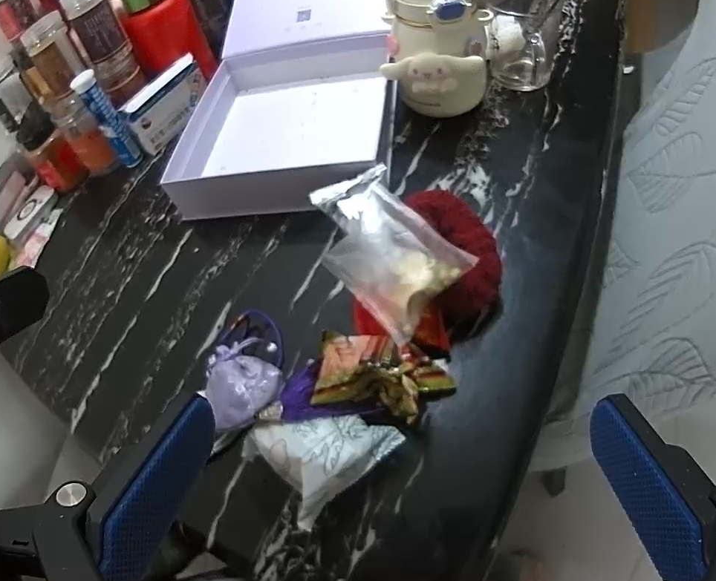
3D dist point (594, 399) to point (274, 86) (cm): 53
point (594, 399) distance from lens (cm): 38
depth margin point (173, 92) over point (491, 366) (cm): 19
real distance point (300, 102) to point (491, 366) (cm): 38
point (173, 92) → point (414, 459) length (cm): 51
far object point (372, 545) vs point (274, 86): point (274, 86)
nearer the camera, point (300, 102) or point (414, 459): point (414, 459)
